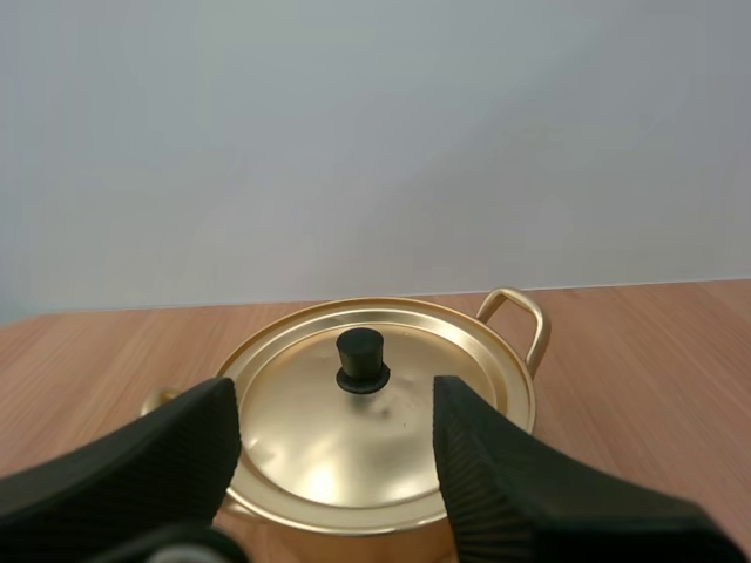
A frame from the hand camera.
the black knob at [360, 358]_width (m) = 0.02
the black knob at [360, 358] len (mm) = 33
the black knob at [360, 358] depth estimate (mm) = 220
